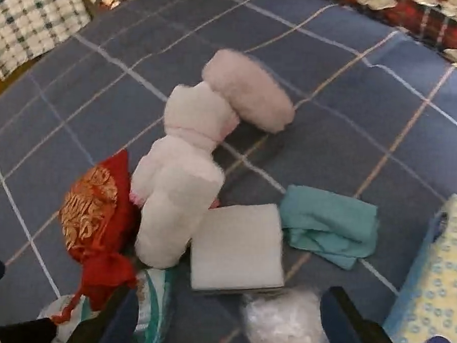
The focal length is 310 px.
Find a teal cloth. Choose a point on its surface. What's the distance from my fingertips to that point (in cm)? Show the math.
Where the fingertips would meet: pixel (230, 293), depth: about 12.9 cm
Teal cloth: pixel (335, 226), depth: about 20.1 cm
Ahead = object depth - fingertip depth = 20.1 - 12.9 = 7.2 cm
Right of the fingertips: about 7.2 cm
Down from the fingertips: about -2.4 cm
Total distance = sqrt(ahead^2 + right^2 + down^2) = sqrt(7.2^2 + 7.2^2 + (-2.4)^2) = 10.5 cm
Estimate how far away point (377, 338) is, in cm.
7.7
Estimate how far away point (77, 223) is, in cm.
19.4
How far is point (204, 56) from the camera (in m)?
0.308
